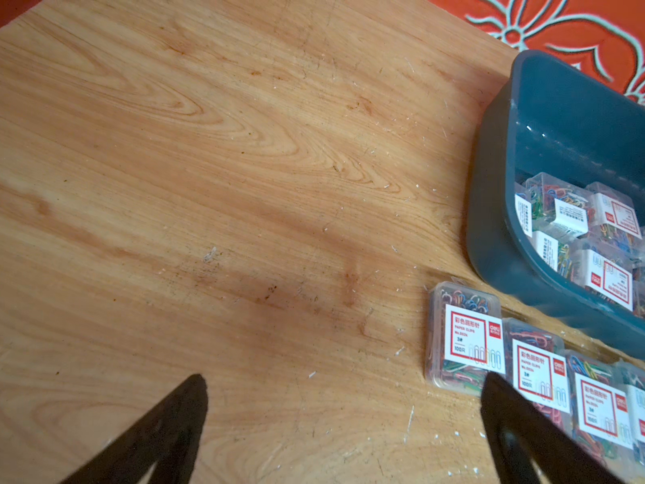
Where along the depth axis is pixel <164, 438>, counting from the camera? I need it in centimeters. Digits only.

8.0

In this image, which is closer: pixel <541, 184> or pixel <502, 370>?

pixel <502, 370>

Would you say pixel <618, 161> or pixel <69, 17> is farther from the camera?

pixel <618, 161>

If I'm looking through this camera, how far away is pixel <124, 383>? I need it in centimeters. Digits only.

16.5

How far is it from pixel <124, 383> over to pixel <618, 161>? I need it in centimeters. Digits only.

49.9

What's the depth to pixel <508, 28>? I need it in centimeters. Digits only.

38.7

